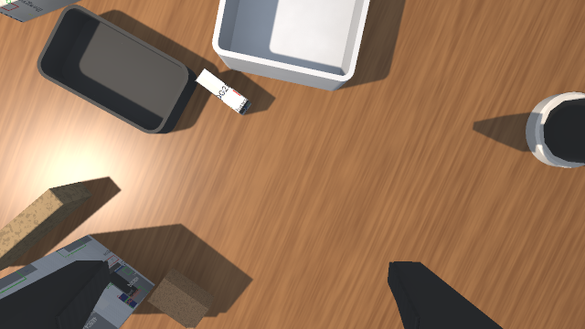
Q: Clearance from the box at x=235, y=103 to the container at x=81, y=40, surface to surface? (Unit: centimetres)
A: 0.8
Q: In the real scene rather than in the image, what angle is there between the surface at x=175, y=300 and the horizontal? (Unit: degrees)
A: 0
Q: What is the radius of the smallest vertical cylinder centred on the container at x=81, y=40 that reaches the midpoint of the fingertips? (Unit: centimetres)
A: 20.2
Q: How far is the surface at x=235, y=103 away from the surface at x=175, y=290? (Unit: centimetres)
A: 22.2
